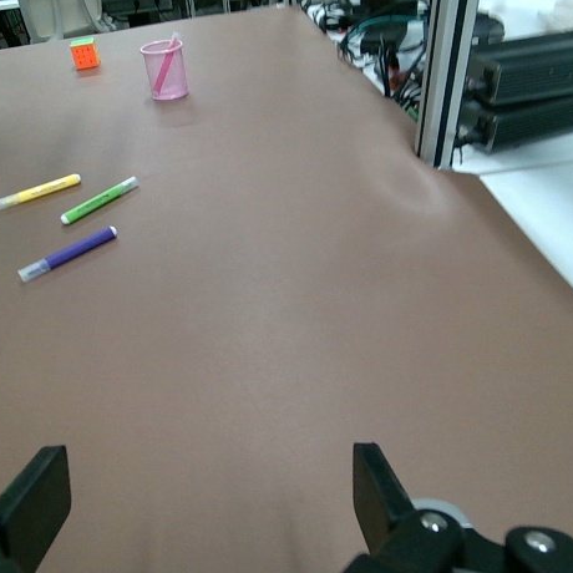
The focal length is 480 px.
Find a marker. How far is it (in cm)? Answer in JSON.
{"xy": [84, 246], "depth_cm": 61.4}
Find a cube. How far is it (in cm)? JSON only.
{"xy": [84, 49], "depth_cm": 126.0}
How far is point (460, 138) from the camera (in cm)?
73.4
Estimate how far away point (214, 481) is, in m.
0.37
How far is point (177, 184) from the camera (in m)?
0.73
